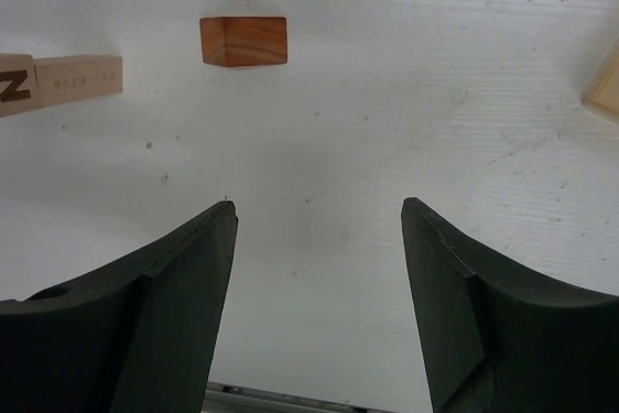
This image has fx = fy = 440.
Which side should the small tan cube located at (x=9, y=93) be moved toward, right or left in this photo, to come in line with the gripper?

right

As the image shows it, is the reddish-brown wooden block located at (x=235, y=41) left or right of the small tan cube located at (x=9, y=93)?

right

